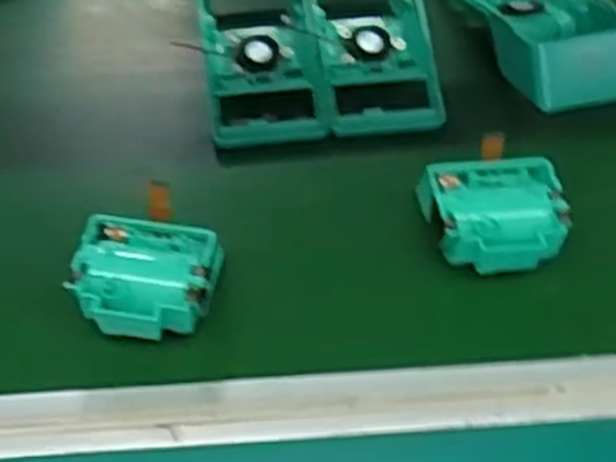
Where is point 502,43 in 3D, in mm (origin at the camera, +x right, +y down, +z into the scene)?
(135, -132, 630)

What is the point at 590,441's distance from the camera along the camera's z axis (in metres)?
0.465

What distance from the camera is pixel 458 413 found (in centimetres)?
47.9

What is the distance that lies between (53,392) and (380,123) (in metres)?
0.284

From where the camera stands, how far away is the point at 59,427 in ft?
1.509

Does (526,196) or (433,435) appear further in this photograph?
(526,196)

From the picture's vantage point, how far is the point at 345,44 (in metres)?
0.641

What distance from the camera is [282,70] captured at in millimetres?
628

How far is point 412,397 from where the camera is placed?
19.12 inches

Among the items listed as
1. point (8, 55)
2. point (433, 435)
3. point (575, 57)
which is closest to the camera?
point (433, 435)

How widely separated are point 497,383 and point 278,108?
0.244 metres

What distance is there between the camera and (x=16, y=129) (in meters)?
0.645

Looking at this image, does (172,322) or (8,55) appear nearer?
(172,322)

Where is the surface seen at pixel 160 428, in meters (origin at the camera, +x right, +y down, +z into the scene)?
(-0.078, 0.104, 0.458)

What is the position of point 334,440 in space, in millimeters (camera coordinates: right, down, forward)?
(13, 109, 465)

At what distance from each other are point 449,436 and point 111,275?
201 millimetres

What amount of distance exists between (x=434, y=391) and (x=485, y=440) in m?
0.037

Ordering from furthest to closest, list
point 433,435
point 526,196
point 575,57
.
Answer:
point 575,57 > point 526,196 > point 433,435

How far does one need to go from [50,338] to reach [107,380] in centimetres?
4.6

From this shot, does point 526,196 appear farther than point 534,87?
No

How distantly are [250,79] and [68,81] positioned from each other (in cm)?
16.1

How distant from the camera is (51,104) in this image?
0.668 metres

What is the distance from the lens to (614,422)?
1.543ft
